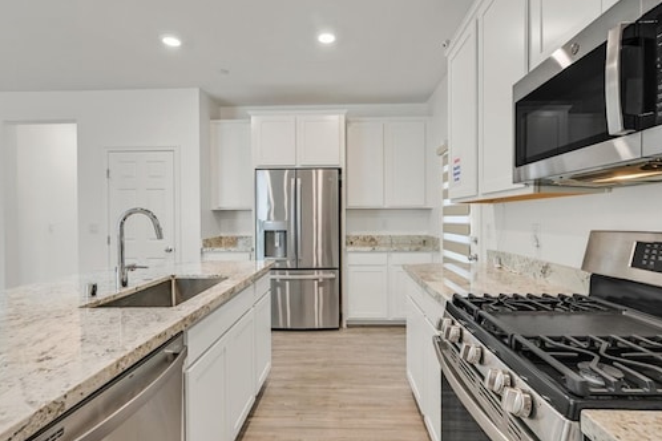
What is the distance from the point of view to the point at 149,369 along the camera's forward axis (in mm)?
1203

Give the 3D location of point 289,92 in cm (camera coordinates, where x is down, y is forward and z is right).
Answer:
(-148, 458, -48)

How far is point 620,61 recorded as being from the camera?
846mm

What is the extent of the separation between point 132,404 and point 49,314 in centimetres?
63

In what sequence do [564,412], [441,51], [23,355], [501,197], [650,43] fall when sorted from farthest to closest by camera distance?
[441,51]
[501,197]
[23,355]
[650,43]
[564,412]

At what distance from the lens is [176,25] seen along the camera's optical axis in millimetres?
3079

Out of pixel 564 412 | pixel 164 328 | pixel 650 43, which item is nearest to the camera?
pixel 564 412

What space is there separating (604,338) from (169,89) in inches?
183

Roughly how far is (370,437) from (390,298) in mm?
2376

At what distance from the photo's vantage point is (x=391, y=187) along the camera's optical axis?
188 inches

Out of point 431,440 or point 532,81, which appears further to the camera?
point 431,440

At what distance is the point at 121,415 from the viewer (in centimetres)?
103

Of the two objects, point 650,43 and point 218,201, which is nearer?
point 650,43

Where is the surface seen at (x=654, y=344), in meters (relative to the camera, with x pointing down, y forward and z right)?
(0.29, 0.91, 0.74)

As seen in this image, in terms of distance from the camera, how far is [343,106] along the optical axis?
5032 mm

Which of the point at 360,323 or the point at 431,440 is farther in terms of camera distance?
the point at 360,323

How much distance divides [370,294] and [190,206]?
2.27m

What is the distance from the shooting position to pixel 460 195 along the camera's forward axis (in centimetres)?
240

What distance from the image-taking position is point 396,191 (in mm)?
4768

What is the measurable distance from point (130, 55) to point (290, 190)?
77.5 inches

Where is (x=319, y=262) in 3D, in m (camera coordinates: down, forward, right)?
(0.46, 4.44, -0.12)

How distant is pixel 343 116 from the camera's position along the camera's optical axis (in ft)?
14.9

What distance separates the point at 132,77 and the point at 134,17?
134 cm
